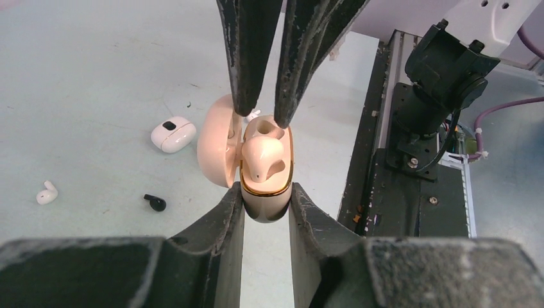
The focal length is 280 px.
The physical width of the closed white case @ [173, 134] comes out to 5.2cm.
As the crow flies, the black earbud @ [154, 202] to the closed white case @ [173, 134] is 9.1cm.
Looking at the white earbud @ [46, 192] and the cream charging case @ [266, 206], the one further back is the white earbud.
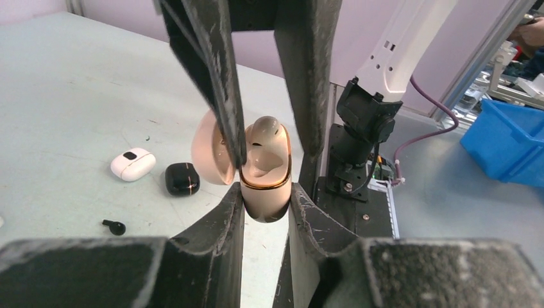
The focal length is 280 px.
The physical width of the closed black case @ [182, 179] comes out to 4.6cm.
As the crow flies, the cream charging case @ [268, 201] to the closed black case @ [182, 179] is 28.3cm.
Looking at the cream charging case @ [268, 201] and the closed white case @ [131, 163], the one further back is the closed white case.
